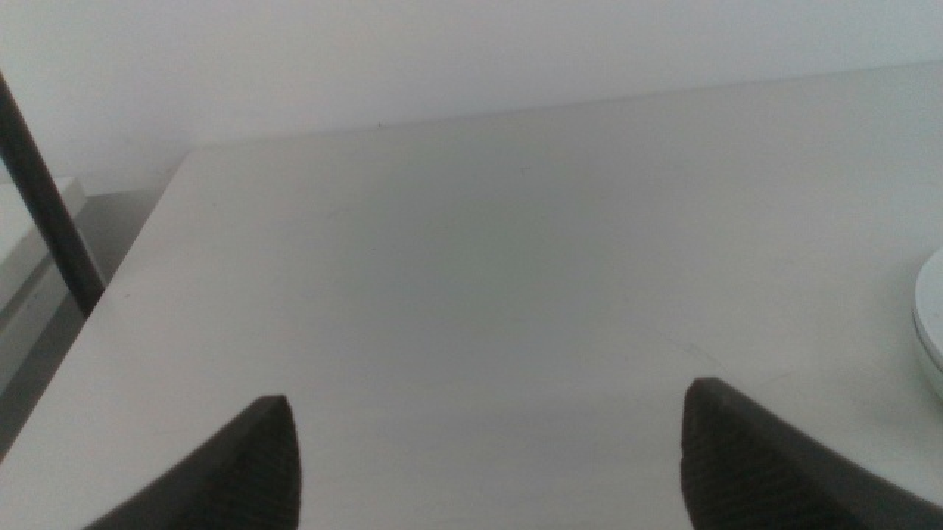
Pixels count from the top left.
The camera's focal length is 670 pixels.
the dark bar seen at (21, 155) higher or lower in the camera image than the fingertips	higher
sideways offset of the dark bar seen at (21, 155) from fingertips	26 cm to the left
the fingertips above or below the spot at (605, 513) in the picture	above
